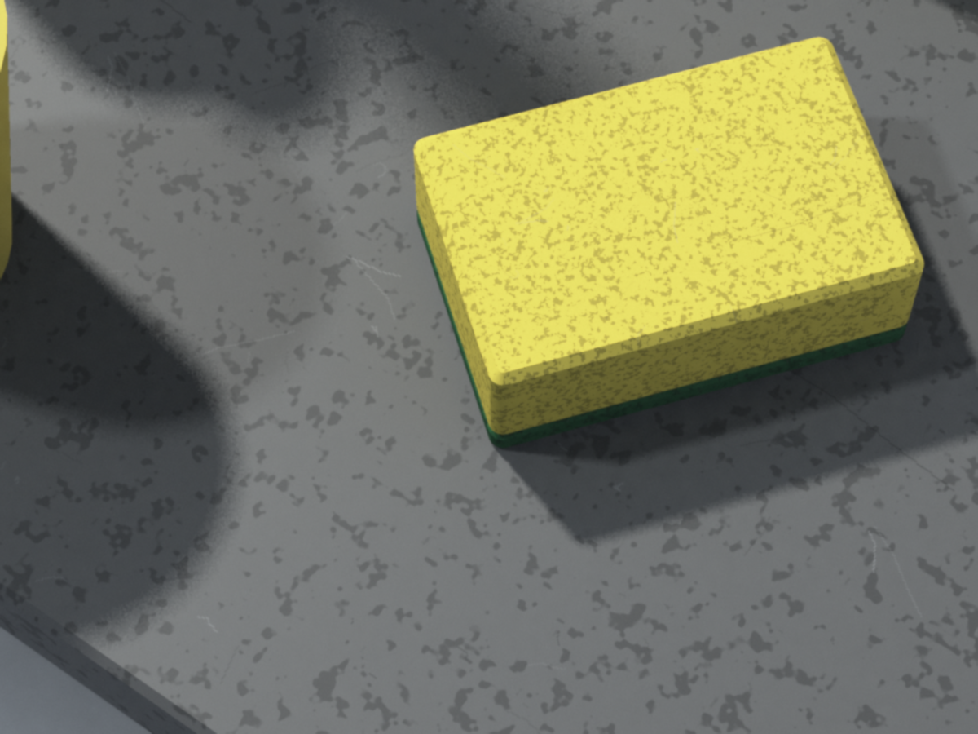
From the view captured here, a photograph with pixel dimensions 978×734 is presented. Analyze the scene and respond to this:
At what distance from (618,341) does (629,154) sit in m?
0.046

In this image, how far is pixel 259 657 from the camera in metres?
0.585

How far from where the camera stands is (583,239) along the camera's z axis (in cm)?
59.1

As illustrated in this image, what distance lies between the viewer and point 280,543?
0.596 meters

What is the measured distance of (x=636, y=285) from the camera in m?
0.586

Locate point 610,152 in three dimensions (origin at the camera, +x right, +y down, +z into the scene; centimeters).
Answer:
(2.6, -4.7, 60.1)

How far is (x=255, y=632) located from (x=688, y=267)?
120 millimetres

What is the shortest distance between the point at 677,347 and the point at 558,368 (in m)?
0.027

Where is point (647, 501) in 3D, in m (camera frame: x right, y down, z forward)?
(0.034, 0.029, 0.601)

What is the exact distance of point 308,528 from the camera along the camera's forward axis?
1.962 ft

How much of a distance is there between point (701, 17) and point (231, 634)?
0.619 feet

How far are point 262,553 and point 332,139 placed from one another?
105 mm

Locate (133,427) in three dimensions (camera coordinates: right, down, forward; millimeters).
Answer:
(-78, 13, 609)

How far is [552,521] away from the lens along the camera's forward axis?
0.599 meters

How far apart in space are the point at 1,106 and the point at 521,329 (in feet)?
0.383

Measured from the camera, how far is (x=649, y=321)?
1.910ft

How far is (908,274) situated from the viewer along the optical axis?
0.589m

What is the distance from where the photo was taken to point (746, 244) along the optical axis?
0.591 meters
